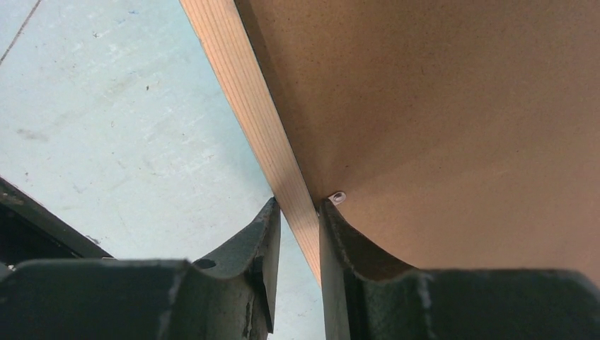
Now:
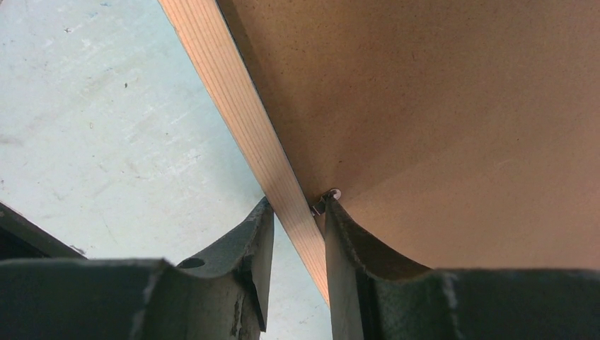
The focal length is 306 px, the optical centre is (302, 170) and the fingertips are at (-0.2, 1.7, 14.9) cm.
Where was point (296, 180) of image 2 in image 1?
[304, 182]
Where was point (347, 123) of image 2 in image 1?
[356, 131]
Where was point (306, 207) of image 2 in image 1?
[312, 208]
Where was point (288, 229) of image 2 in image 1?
[294, 228]
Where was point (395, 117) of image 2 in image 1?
[402, 127]
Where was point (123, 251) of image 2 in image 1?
[136, 243]
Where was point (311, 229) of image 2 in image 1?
[315, 229]
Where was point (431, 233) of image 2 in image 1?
[430, 238]
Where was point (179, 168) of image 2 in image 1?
[193, 167]
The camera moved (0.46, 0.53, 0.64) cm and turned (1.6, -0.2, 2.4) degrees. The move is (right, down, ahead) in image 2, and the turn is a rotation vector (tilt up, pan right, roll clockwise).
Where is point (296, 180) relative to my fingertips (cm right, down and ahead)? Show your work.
Match in image 1: (304, 182)
Lens distortion: small
With the camera's turn undone = (304, 182) rotated by (-1.6, 0.2, -2.4) degrees = (306, 190)
Disparity in x = 306 − 296 = 10 px
Pixels from centre = 306 − 302 = 4 px
Depth = (focal length × move right − pixels from centre × move ahead) ÷ disparity = (306 × 0.46 − 4 × 0.64) ÷ 10 = (140.76 − 2.56) ÷ 10 = 138.2 ÷ 10 = 13.8 cm
Right of the camera = (x − centre x) × depth ÷ focal length = (296 − 302) × 13.8 ÷ 306 = -0.3 cm
Down from the camera = (y − centre y) × depth ÷ focal length = (180 − 170) × 13.8 ÷ 306 = 0.5 cm
Offset = (right, down, depth) − fingertips = (-0.3, 0.5, 13.8) − (-0.2, 1.7, 14.9) = (-0.1, -1.2, -1.1) cm
Between the fingers? maybe
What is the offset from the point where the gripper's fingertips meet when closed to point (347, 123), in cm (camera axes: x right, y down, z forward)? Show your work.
Match in image 1: (356, 131)
Lens distortion: small
With the camera's turn undone = (356, 131) rotated by (-1.6, 0.2, -2.4) degrees = (355, 137)
Disparity in y = 137 − 123 = 14 px
Pixels from centre = 137 − 170 = -33 px
Depth = (focal length × move down − pixels from centre × move ahead) ÷ disparity = (306 × 0.53 − (-33) × 0.64) ÷ 14 = (162.18 − (-21.12)) ÷ 14 = 183.3 ÷ 14 = 13.1 cm
Right of the camera = (x − centre x) × depth ÷ focal length = (347 − 302) × 13.1 ÷ 306 = 1.9 cm
Down from the camera = (y − centre y) × depth ÷ focal length = (123 − 170) × 13.1 ÷ 306 = -2.0 cm
Offset = (right, down, depth) − fingertips = (1.9, -2.0, 13.1) − (-0.2, 1.7, 14.9) = (2.1, -3.7, -1.8) cm
Between the fingers? no
